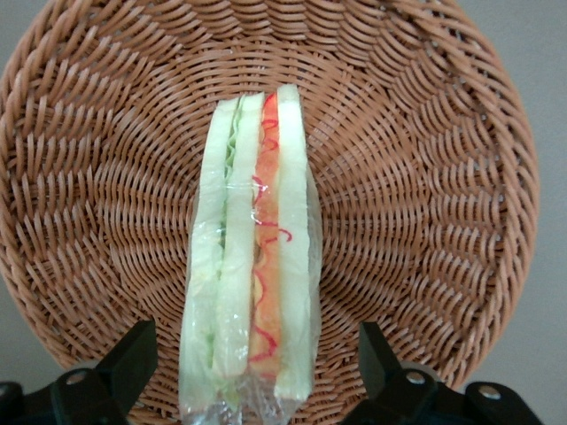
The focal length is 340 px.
The distance between the lens and pixel (x=120, y=363) is 116 millimeters.
The extra depth of pixel (x=34, y=367) over pixel (x=106, y=22) is 110 millimeters.
From where the picture was taken, pixel (x=467, y=134) is about 173 millimeters away.
